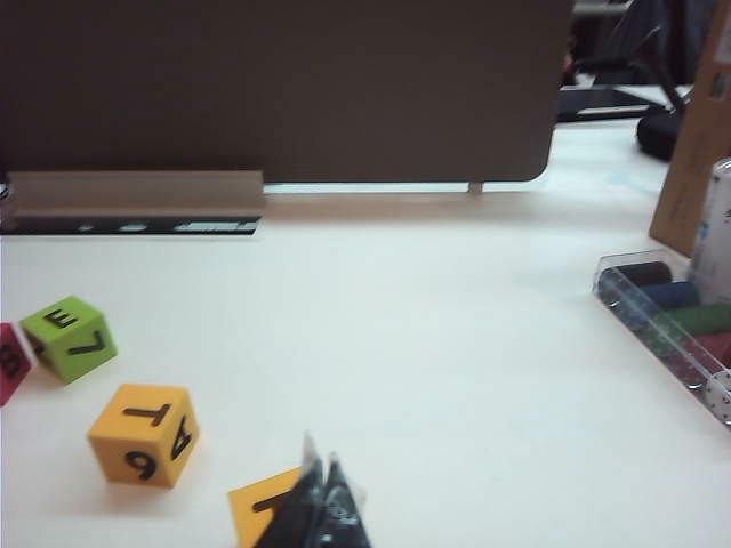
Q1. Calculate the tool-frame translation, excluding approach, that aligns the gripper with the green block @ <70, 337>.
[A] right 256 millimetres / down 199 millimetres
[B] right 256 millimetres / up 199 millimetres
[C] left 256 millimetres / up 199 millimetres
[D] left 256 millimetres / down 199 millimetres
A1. D

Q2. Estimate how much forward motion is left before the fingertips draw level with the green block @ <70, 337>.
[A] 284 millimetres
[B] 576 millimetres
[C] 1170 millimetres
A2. A

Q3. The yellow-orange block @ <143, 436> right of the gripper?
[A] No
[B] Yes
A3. A

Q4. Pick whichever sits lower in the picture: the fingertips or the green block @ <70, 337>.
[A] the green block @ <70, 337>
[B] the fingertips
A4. B

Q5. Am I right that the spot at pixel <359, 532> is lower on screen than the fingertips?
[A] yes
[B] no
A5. A

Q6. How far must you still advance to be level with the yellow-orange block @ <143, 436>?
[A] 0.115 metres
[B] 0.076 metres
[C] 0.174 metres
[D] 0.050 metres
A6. C

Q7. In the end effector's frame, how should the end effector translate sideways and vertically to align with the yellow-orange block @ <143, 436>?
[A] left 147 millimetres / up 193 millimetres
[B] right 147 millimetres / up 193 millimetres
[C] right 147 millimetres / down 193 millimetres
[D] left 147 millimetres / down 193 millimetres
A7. D

